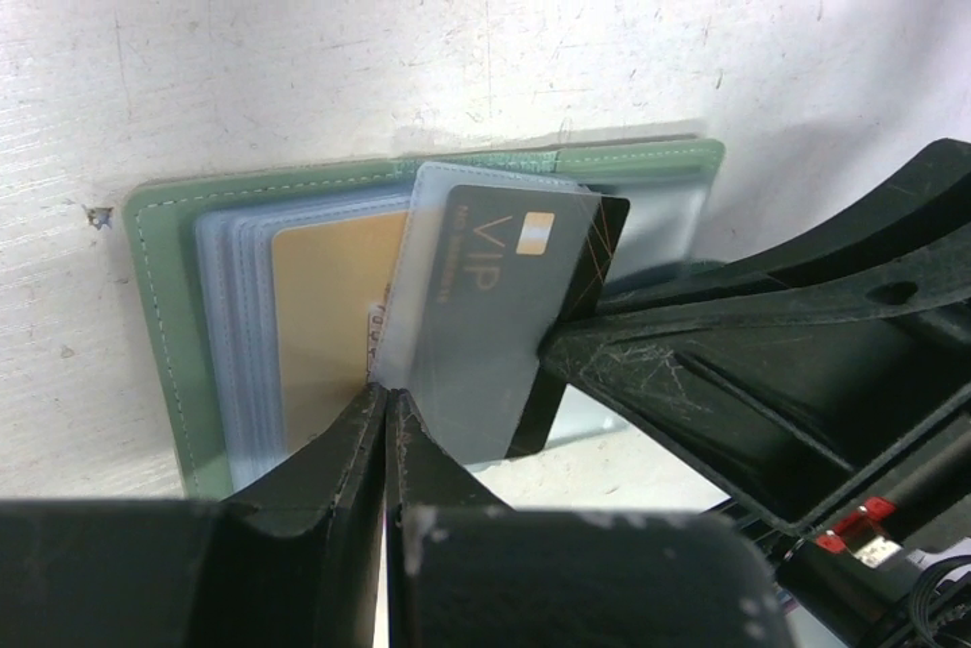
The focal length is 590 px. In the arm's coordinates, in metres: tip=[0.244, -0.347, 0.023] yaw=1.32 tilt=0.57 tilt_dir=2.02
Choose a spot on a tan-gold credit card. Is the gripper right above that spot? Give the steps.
Tan-gold credit card: at (328, 309)
Spot straight below the gripper: (371, 379)
Error right in the image ≈ -0.010 m
Error up in the image ≈ 0.024 m
Image right, in the arm's axes = (cos(yaw), sin(yaw)) = (cos(1.32), sin(1.32)) = (0.248, 0.969)
Image up, in the arm's axes = (-sin(yaw), cos(yaw)) = (-0.969, 0.248)
Move = error right × image right + error up × image up = -0.010 × (0.248, 0.969) + 0.024 × (-0.969, 0.248) = (-0.026, -0.004) m
Target = tip + move = (0.244, -0.347) + (-0.026, -0.004) = (0.218, -0.351) m
Distance to move = √((-0.026)² + (-0.004)²) = 0.026 m
Lined up (within 0.02 m)? 0.026 ≥ 0.02, so no
